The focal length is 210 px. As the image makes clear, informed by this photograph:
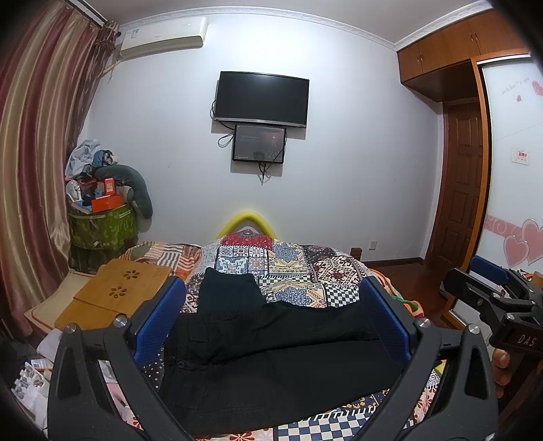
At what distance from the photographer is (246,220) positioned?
1.720 metres

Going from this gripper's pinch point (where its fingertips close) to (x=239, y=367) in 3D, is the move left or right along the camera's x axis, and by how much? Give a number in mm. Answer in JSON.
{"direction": "left", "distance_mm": 64}

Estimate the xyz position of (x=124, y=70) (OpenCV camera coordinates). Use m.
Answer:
(-1.415, -1.419, 1.217)

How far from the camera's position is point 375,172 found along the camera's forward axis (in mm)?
1789

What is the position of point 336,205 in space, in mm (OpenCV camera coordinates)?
(579, -124, 1818)

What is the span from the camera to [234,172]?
5.351ft

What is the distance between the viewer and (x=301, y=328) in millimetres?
442

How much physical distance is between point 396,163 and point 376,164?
0.264m

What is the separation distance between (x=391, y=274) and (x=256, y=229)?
59.22 inches

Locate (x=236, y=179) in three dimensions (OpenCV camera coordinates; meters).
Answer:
(-0.288, -0.316, 1.646)

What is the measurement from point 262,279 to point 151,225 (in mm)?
1339

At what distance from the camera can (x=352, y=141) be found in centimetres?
168.3

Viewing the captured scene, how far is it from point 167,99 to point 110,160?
694mm

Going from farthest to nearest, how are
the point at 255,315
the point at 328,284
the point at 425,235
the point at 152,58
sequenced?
the point at 425,235 → the point at 152,58 → the point at 328,284 → the point at 255,315

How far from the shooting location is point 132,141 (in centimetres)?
142.2

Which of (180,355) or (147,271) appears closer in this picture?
(180,355)

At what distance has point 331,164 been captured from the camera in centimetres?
171.3

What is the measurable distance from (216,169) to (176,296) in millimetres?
1615

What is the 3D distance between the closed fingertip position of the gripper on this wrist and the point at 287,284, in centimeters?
59.8

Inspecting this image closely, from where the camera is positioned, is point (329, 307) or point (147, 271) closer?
point (329, 307)

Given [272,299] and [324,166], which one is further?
[324,166]

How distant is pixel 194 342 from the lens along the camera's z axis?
399 mm

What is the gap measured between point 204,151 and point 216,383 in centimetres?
158.8

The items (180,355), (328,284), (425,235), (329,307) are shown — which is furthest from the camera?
(425,235)

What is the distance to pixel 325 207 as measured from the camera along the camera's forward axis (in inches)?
71.34

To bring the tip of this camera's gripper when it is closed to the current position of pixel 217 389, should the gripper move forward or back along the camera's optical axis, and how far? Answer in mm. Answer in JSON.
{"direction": "forward", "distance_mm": 136}

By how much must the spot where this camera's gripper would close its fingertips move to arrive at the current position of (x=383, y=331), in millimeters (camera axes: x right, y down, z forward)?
(55, 21, -49)
